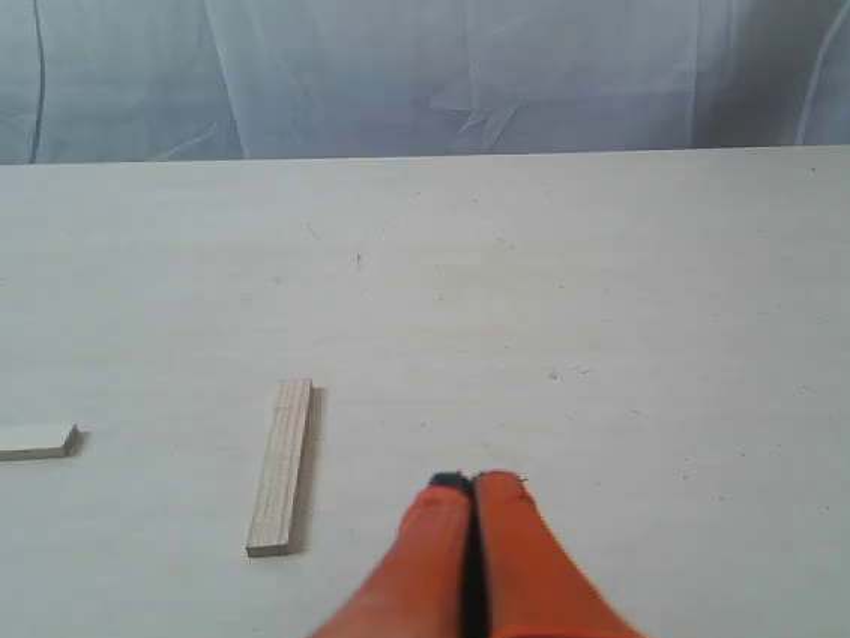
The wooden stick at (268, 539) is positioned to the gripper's left.
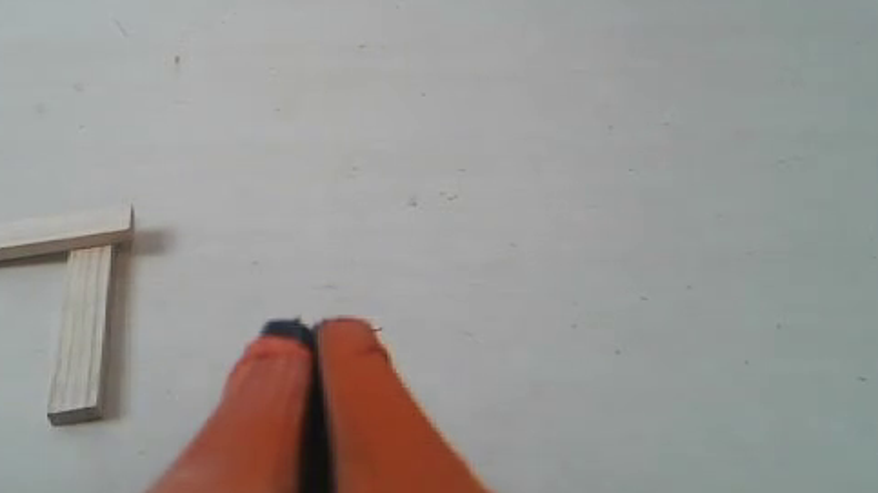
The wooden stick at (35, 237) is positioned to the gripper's left.
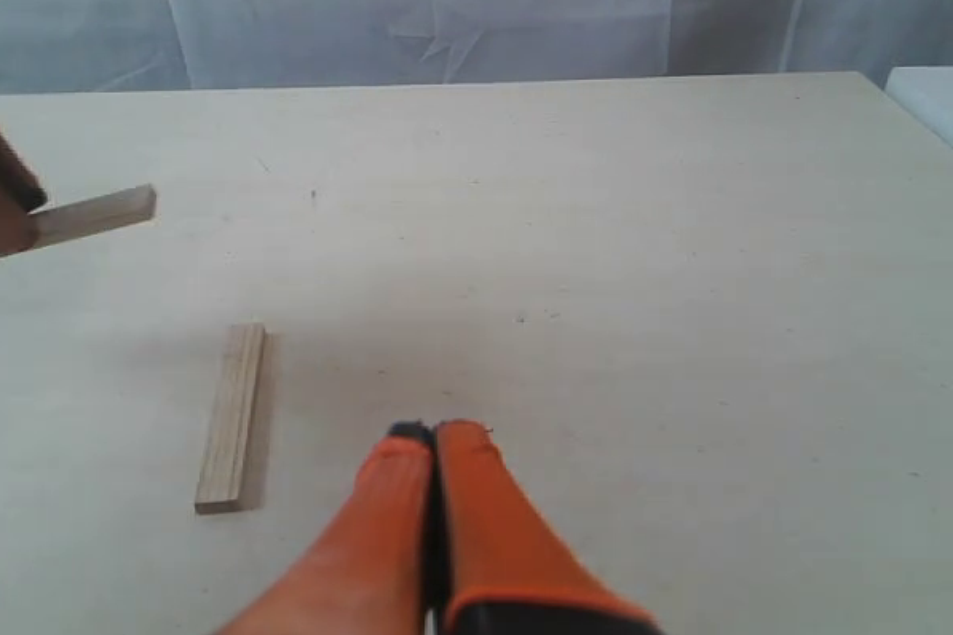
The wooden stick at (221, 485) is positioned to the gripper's left.
